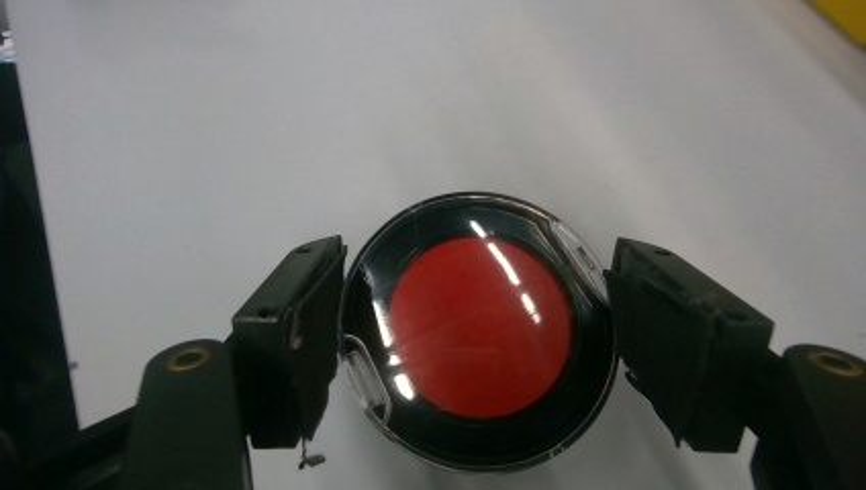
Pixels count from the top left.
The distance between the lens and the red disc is 8.3 centimeters.
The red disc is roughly 3.4 centimeters across.
